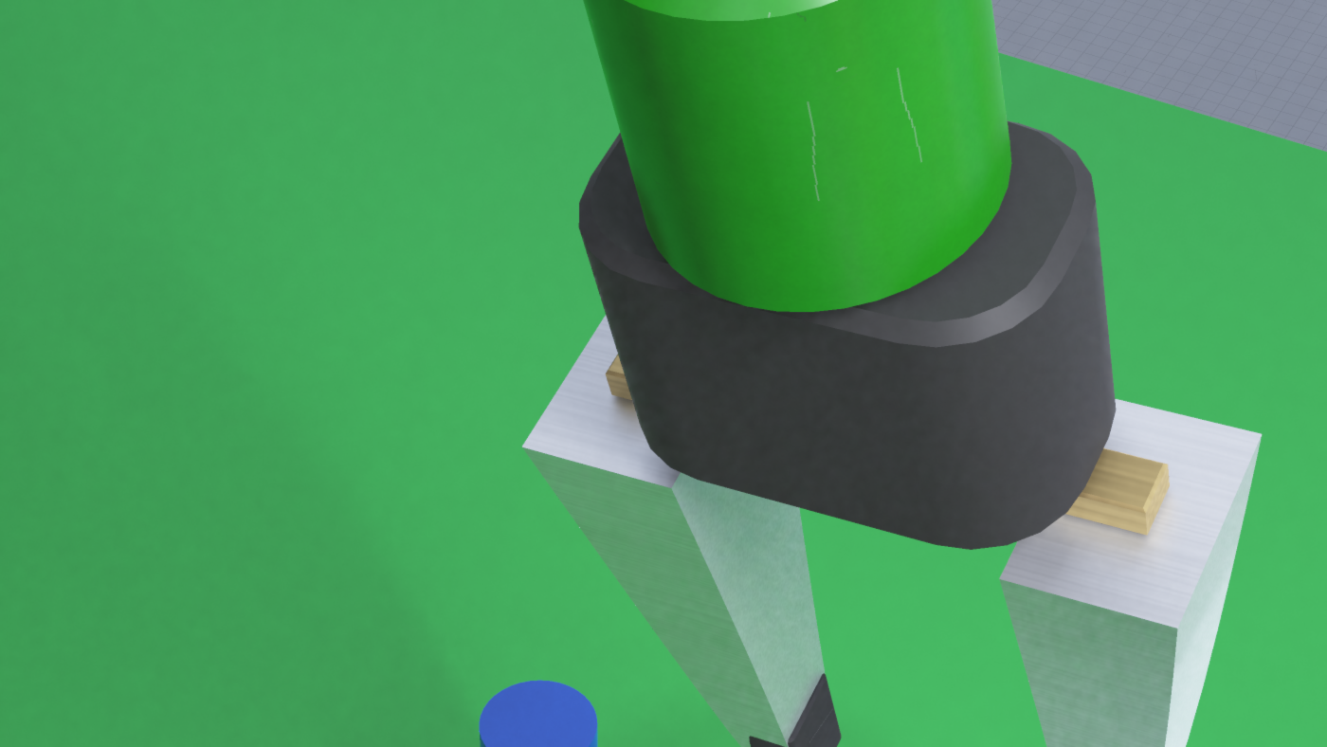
Operator: Please identify which of point (694, 25) and point (586, 741) is nearest the camera.
Robot: point (694, 25)
Operator: Range to point (990, 356)? In cm, please.
Robot: 33
Operator: Quick one: point (1001, 654) or point (835, 400), which is farther out from the camera?
Robot: point (1001, 654)
Operator: How far does point (1123, 288) lie from the point of view of this shot? In cm, please.
Robot: 100
Operator: Estimate the true distance between point (497, 518) and point (1123, 288). In cm, please.
Robot: 27
Operator: how far away is point (497, 518) from the camera in this shot
In cm, please.
Robot: 90
Operator: Estimate, in the real 3D scene, the distance from point (1001, 654) to point (586, 741). In cm, please.
Robot: 24
